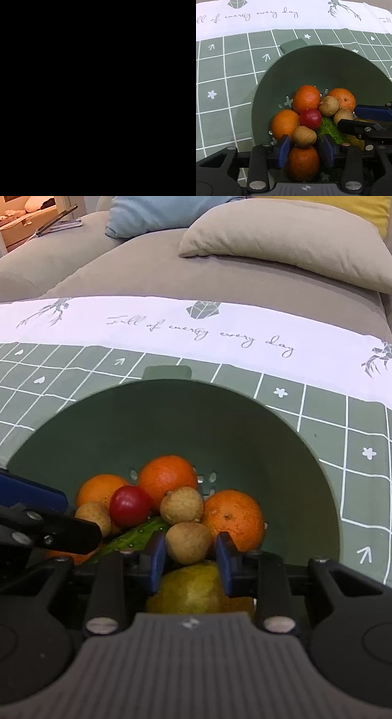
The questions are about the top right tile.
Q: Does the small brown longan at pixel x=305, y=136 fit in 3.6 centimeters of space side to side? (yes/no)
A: Yes.
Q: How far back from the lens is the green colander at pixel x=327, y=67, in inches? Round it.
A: Roughly 9 inches.
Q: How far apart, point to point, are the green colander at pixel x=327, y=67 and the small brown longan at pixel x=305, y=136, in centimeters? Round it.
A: Roughly 11 centimeters.
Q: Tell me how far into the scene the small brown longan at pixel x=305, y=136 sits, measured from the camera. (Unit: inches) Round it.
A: Roughly 7 inches.
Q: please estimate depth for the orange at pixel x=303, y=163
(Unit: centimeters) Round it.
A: Roughly 17 centimeters.
